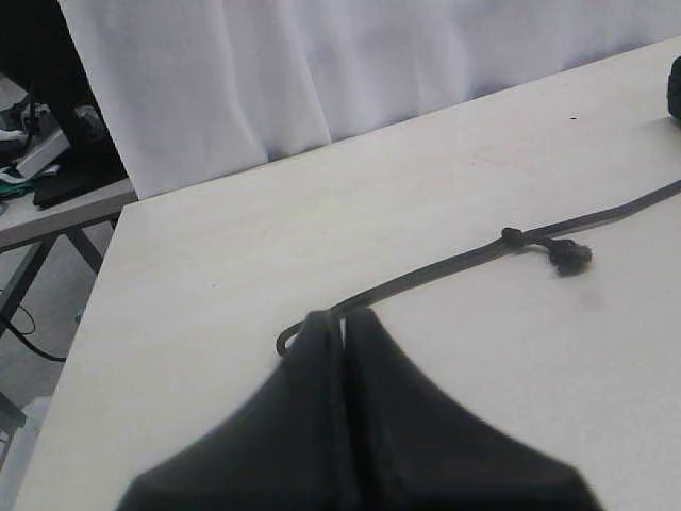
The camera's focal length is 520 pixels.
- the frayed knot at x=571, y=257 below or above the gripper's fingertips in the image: Above.
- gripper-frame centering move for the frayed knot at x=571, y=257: Right 17.2 centimetres; down 8.3 centimetres.
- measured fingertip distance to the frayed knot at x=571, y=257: 32.2 centimetres.
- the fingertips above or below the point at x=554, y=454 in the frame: Above.
